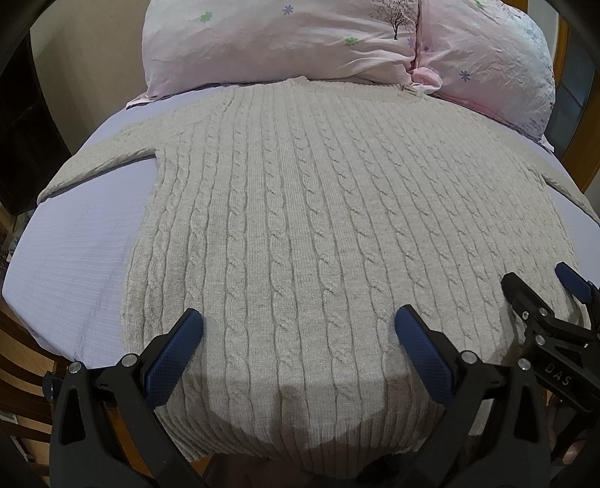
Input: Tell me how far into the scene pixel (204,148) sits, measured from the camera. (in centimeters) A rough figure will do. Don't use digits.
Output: twenty centimetres
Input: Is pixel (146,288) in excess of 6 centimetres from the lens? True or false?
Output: true
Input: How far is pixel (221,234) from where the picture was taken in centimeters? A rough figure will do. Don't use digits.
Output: fourteen centimetres
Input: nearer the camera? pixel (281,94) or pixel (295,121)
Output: pixel (295,121)
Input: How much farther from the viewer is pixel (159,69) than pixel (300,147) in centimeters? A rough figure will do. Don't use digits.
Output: nine centimetres
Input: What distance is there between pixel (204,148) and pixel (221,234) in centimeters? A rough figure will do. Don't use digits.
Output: eleven centimetres
